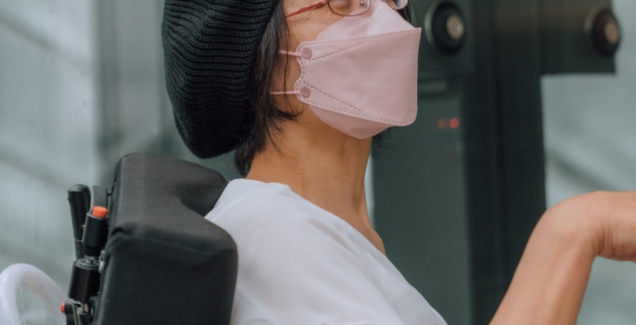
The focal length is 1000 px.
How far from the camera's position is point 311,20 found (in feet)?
4.72

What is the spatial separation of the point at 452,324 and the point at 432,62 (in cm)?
82

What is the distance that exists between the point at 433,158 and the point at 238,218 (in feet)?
6.31

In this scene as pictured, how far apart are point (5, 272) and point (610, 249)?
82 cm

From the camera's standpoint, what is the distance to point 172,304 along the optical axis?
3.69 feet

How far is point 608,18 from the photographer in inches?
133

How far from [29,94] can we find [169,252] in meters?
2.34

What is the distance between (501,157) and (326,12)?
1900 millimetres

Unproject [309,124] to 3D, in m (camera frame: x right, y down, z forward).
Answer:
(-0.01, -0.06, 1.47)

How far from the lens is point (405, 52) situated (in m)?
1.49

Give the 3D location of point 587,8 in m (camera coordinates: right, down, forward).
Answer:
(0.91, -0.52, 3.37)

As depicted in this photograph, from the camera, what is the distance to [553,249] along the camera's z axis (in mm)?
1104

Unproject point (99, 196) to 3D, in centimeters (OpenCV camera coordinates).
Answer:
(-31, 5, 143)

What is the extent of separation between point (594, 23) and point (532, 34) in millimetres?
247

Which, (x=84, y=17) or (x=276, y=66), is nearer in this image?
(x=276, y=66)

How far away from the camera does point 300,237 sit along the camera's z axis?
1212mm

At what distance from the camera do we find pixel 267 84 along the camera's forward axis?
1454 mm

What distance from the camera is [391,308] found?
120cm

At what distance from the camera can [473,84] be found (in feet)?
10.4

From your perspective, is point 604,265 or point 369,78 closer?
point 369,78
